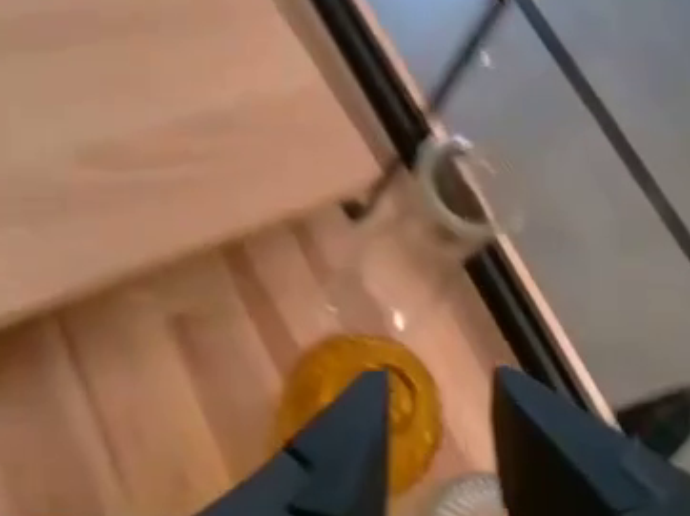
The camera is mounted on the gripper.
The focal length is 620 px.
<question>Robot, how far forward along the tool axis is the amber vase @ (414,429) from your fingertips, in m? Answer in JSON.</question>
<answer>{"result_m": 0.117}</answer>
